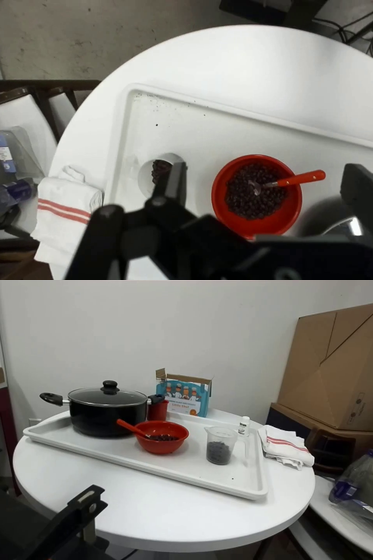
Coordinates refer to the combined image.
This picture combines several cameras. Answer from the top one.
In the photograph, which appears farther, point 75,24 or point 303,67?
point 75,24

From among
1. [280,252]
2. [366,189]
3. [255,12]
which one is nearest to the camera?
[280,252]

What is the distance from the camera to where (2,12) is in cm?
153.3

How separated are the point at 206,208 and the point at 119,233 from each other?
51.9cm

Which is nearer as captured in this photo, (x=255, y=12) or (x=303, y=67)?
(x=303, y=67)

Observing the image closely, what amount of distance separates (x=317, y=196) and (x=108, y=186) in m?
0.43

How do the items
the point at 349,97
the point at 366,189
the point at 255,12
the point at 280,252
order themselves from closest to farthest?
the point at 280,252, the point at 366,189, the point at 349,97, the point at 255,12

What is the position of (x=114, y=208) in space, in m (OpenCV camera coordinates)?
(-0.027, 0.026, 0.110)

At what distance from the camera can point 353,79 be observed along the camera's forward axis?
0.49 meters

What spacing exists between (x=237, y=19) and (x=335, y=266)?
1340mm

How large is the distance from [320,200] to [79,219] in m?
0.50

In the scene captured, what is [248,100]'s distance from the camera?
54.7cm

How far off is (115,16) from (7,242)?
105.2 centimetres

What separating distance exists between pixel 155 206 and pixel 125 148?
1.684 ft

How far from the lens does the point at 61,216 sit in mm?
637

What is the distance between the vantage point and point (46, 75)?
1545mm

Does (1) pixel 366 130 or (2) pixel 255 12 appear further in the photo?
(2) pixel 255 12

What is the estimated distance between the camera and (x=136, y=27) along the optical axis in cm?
139.7

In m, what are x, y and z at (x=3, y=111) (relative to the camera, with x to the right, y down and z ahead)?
(-0.531, -0.082, 0.879)

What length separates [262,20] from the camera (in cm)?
122.5

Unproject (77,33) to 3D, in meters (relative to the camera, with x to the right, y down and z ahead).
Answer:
(-0.538, -0.531, 1.467)

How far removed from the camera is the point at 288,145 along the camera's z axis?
1.772ft

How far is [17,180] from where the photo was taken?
2.946 feet
